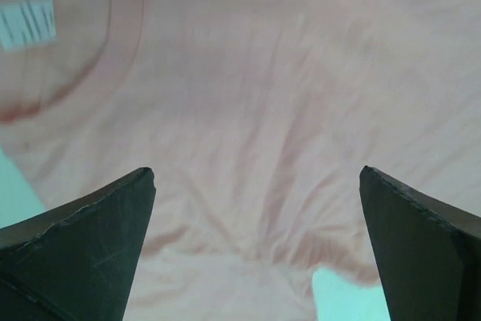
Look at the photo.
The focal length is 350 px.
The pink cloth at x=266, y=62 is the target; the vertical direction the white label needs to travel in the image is down.
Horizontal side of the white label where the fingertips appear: right
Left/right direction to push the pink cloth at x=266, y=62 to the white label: left.
